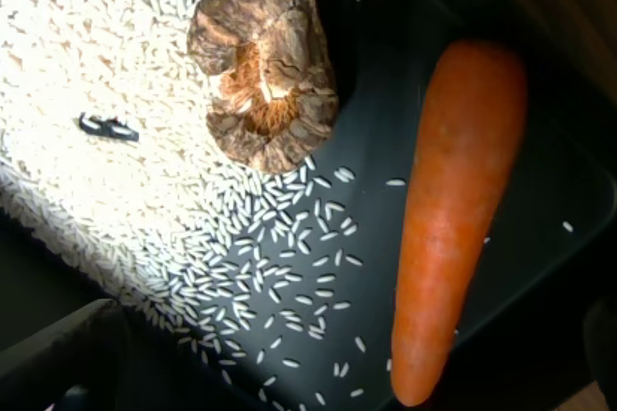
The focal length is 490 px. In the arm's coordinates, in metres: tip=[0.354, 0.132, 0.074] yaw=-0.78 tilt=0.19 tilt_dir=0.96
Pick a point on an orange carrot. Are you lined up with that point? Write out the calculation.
Orange carrot: at (451, 211)
Where the gripper would land: (362, 184)
Offset right in the image ≈ 0.027 m
Offset up in the image ≈ 0.003 m
Image right, in the arm's axes = (cos(yaw), sin(yaw)) = (cos(-0.78), sin(-0.78)) = (0.711, -0.703)
Image up, in the arm's axes = (-sin(yaw), cos(yaw)) = (0.703, 0.711)
Move = offset right × image right + offset up × image up = 0.027 × (0.711, -0.703) + 0.003 × (0.703, 0.711) = (0.021, -0.017) m
New position = tip + move = (0.354, 0.132) + (0.021, -0.017) = (0.375, 0.115) m
Distance to move = √(0.021² + (-0.017)²) = 0.027 m
Lined up (within 0.02 m)? 0.027 ≥ 0.02, so no
